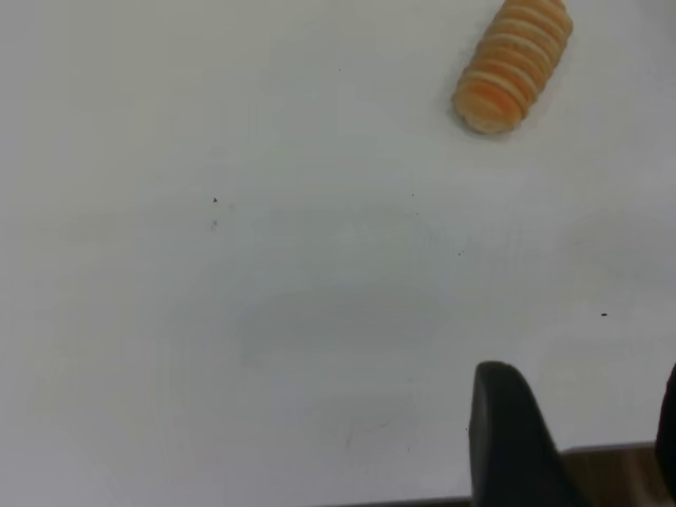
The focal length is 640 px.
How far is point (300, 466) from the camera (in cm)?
41.9
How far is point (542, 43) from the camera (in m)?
0.518
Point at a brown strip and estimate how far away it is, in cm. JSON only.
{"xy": [624, 475], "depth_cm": 41.3}
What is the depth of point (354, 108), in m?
0.545
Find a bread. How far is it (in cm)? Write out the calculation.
Location: (513, 62)
Edge pixels: (478, 43), (547, 82)
Span in the image = sqrt((547 - 478)**2 + (82 - 43)**2) = 79 px
True span ~ 6.4 cm
Depth = focal length * true span / span in the image = 640 * 6.4 / 79 = 51.8 cm
